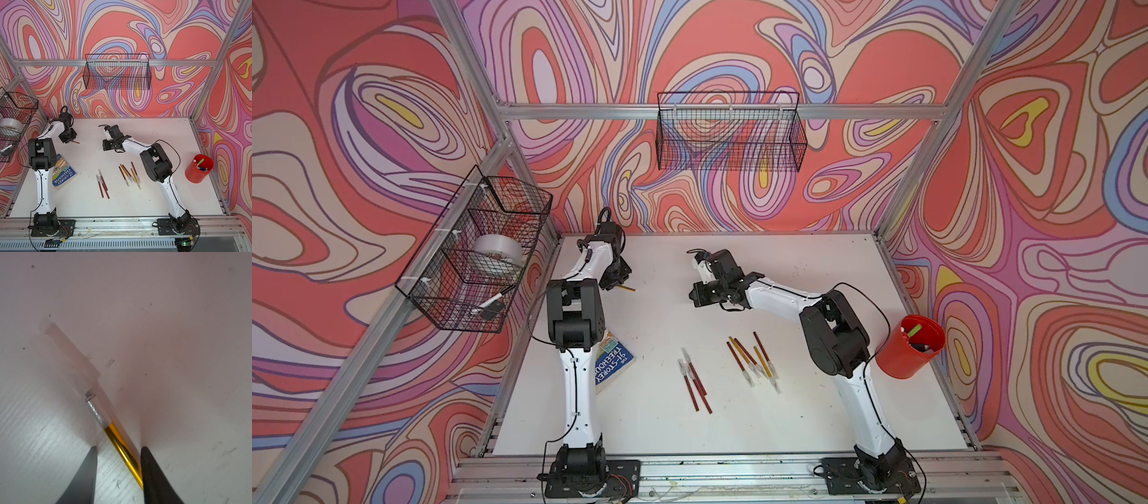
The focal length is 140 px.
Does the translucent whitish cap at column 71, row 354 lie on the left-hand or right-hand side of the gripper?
Left

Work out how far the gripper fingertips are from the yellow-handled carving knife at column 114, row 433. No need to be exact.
Approx. 14 mm

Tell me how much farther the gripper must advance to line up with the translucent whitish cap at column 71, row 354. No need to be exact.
Approx. 21 mm

